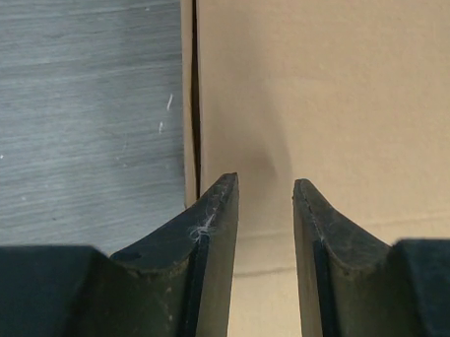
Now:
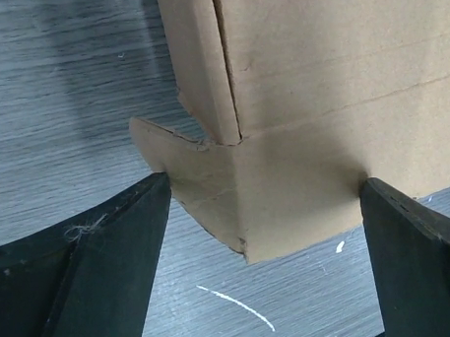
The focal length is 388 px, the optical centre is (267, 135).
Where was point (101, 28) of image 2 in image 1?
out of view
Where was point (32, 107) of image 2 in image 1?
[92, 40]
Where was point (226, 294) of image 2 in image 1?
hidden
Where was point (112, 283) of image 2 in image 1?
on the gripper
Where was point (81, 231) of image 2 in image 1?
on the gripper
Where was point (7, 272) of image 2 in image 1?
on the gripper
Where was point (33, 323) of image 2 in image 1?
on the gripper
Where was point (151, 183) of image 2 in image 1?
on the gripper
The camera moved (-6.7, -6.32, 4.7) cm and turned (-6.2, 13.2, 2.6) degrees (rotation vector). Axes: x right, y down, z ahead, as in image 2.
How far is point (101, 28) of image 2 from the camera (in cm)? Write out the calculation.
In image 1: out of view, so can't triangulate
Depth by eye ≈ 14.4 cm
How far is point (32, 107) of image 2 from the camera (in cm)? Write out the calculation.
In image 1: (92, 40)
Lens distortion: small
Corrected for the turn = (92, 40) rotated by (6.2, -13.2, -2.6) degrees = (-46, -13)
Shift in y = -13 - 107 = -120 px
Pixels from centre = -13 - 135 = -148 px
Depth = (focal length * move down - pixels from centre * move ahead) / shift = (388 * (-6.32) - (-148) * 4.7) / (-120) = (-2452.16 - (-695.6)) / (-120) = -1756.56 / (-120) = 14.6 cm
